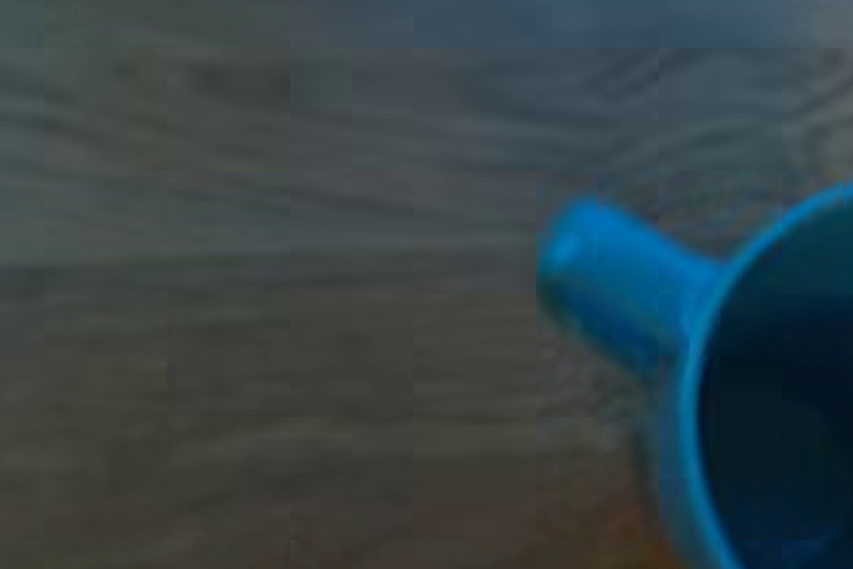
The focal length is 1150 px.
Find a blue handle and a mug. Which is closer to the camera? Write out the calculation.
Blue handle: pixel (615, 281), depth ≈ 20.1 cm
Mug: pixel (838, 435), depth ≈ 28.3 cm
Comparison: 20.1 < 28.3
Closer: blue handle
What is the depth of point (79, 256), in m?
0.293
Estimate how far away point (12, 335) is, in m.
0.287
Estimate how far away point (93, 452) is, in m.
0.282
